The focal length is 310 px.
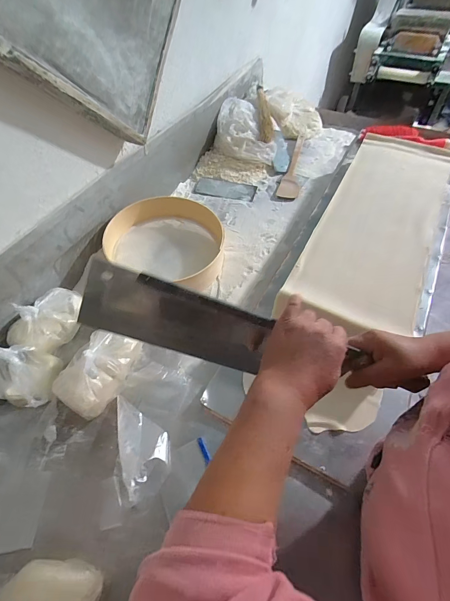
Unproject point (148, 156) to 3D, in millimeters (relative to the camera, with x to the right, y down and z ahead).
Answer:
(-220, -414, 902)

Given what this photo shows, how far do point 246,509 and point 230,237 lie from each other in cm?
75.0

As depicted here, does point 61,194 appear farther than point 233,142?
No

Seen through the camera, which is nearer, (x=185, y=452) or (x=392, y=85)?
(x=185, y=452)

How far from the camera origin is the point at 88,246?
0.829 meters

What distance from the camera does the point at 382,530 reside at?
0.791 feet

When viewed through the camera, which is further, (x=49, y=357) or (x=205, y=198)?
(x=205, y=198)

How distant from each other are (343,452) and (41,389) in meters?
0.559

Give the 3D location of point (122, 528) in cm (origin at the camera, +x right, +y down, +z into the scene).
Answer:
(-16.5, 36.6, 50.4)

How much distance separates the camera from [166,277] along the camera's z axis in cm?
82.7

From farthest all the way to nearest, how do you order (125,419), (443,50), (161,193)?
(443,50) → (161,193) → (125,419)

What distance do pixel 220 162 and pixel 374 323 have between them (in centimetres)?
79.3

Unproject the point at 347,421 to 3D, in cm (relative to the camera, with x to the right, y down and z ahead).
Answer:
(22.4, 22.0, 57.1)

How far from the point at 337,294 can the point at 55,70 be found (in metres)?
0.636

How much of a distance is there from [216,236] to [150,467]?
1.975 ft

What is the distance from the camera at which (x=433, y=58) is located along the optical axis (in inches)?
77.85

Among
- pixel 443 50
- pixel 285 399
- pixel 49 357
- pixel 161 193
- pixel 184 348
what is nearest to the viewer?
pixel 285 399

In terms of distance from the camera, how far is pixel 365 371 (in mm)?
393

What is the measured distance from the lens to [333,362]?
0.322 meters

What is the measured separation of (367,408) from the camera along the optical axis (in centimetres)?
57.8

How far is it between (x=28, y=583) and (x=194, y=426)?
0.297 m

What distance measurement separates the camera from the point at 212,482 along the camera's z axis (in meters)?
0.248

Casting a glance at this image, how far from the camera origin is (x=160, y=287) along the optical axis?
32.1cm
